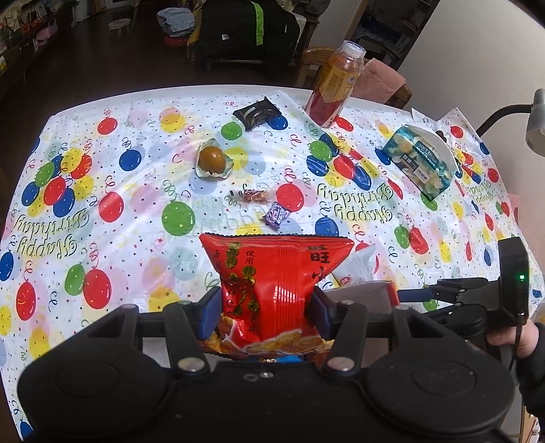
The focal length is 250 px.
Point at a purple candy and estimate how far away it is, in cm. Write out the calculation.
Pixel: (277, 213)
Edge pixels: (269, 226), (283, 206)
Size in pixels = √((283 − 269)² + (226 − 206)²) = 24 px
Actual size ≈ 3.5 cm
Distance = focal length × actual size / size in pixels = 250 × 3.5 / 24 = 36.5 cm
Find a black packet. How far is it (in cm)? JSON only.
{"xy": [257, 112], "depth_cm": 41.4}
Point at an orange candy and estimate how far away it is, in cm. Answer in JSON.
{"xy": [253, 197], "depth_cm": 36.4}
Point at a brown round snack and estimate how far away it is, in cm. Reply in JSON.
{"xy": [211, 159], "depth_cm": 34.9}
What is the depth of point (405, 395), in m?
0.043
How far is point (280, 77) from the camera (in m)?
1.712
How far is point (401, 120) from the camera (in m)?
0.570
